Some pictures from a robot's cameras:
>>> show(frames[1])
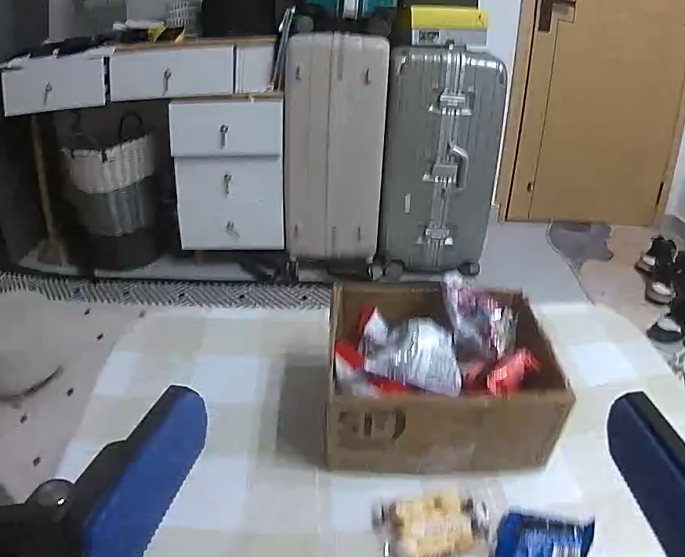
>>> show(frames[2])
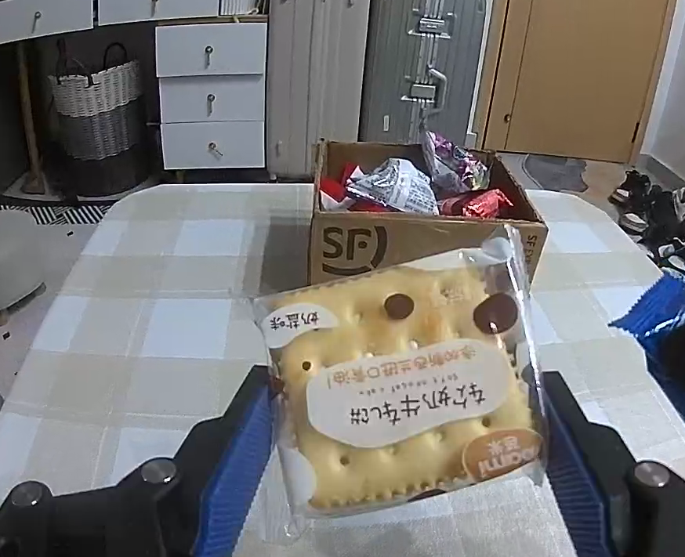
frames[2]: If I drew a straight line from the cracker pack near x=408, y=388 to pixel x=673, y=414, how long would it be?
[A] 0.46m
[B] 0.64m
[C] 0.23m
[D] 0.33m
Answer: A
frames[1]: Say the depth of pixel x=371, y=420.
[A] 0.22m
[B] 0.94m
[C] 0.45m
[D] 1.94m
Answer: C
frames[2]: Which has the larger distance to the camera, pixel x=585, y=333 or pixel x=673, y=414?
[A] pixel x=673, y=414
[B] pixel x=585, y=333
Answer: B
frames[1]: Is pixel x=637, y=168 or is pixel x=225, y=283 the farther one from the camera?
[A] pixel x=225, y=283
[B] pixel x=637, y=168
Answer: B
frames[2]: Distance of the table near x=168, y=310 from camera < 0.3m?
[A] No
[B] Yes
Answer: A
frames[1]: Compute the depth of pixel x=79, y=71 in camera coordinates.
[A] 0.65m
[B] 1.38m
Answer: B
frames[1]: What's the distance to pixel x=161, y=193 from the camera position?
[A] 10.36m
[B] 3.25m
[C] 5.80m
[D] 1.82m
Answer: D
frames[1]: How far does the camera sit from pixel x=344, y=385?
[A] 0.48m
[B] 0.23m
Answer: A
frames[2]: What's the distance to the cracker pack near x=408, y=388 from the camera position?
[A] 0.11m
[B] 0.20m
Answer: A
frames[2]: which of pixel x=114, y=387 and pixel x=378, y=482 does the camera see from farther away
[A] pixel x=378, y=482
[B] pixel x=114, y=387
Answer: B
